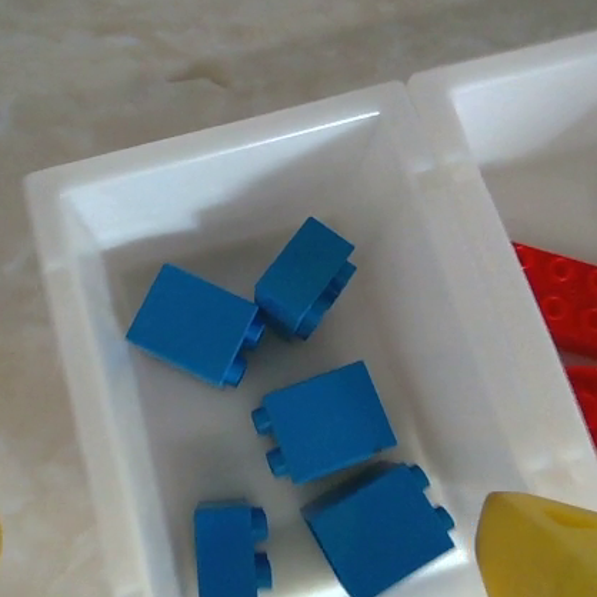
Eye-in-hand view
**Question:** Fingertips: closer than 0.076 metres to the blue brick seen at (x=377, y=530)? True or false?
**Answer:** False.

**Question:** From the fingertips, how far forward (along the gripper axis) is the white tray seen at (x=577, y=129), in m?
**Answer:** 0.164 metres.

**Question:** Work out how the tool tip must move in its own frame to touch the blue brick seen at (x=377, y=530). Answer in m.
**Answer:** Right 0.047 metres, then down 0.074 metres, then forward 0.066 metres.

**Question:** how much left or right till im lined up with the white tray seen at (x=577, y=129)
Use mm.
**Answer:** Right 136 millimetres.

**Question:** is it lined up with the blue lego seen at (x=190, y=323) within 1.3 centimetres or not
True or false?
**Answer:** False.

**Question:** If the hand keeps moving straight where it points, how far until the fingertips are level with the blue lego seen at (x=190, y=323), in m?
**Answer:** 0.110 metres.

